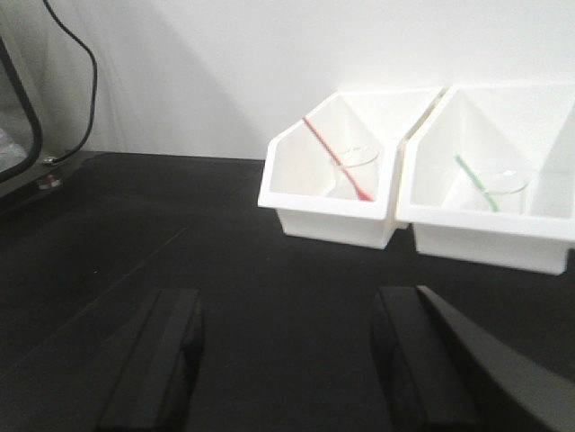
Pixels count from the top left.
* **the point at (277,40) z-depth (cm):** 65
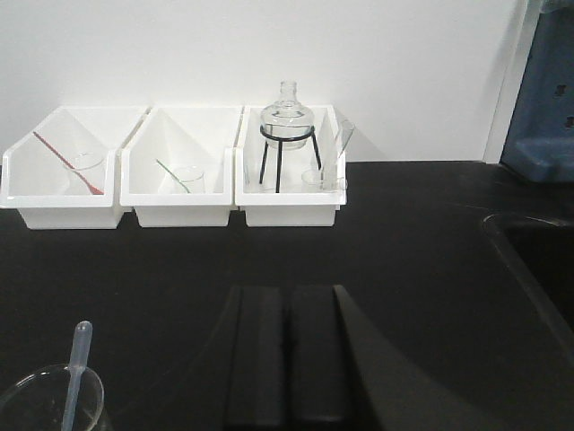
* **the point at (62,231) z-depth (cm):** 64
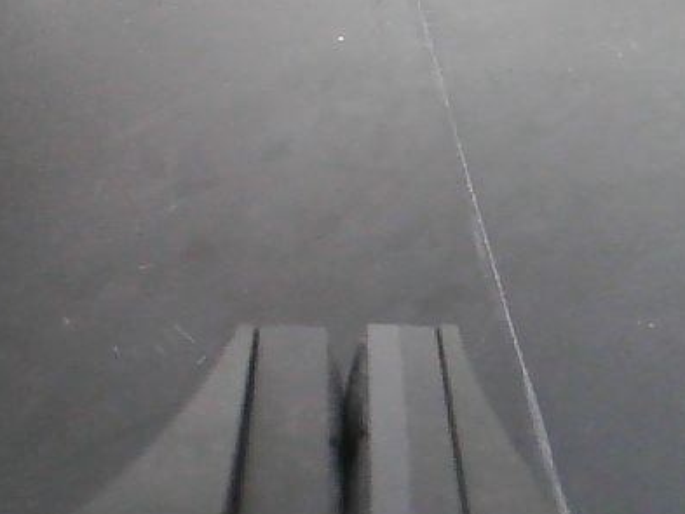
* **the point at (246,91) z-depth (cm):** 45
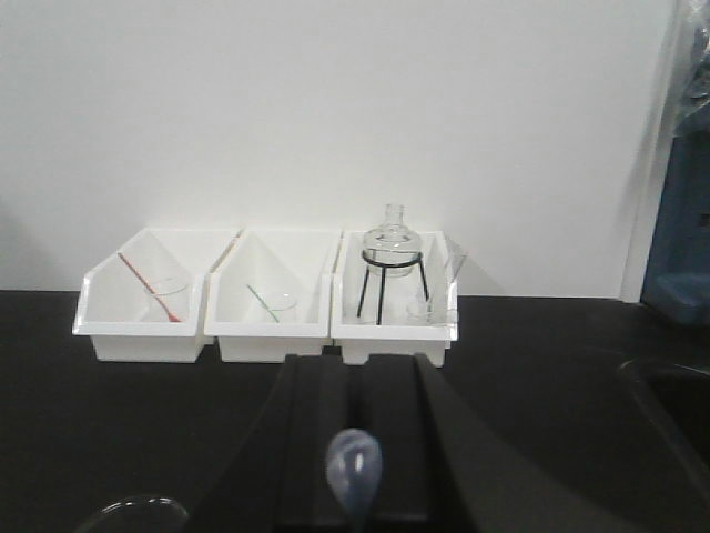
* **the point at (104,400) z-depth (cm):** 64
